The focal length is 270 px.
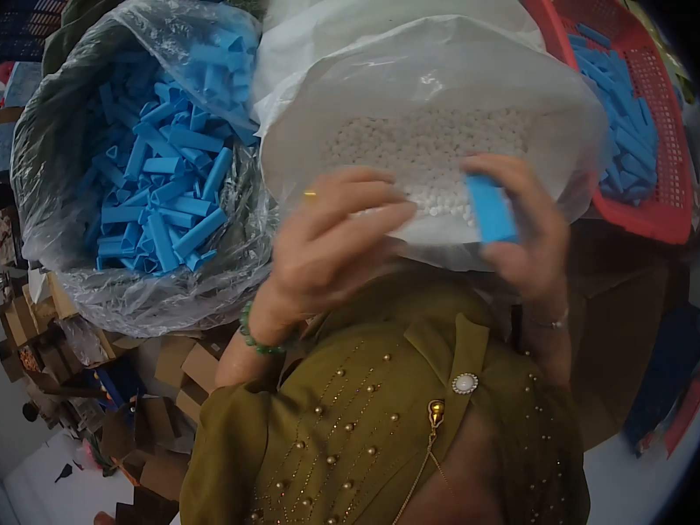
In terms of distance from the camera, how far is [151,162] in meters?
0.313

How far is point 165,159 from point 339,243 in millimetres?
344

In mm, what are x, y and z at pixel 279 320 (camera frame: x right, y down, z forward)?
(-58, 48, 217)

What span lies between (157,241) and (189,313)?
0.128m

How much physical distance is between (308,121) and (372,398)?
264mm

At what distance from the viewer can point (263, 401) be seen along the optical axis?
0.196m

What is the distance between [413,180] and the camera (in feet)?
1.043

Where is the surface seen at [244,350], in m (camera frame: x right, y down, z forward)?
(-0.110, 0.093, 0.257)

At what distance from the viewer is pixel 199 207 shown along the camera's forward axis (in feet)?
1.127

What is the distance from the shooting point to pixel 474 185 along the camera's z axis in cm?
18.8

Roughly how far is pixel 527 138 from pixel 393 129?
6.98 inches

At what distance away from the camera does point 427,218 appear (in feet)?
1.025

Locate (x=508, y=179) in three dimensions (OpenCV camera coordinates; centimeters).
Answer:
(10.6, -5.5, 15.1)

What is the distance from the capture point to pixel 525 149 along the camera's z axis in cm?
26.5

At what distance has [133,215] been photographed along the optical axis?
325mm

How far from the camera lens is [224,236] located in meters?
0.366
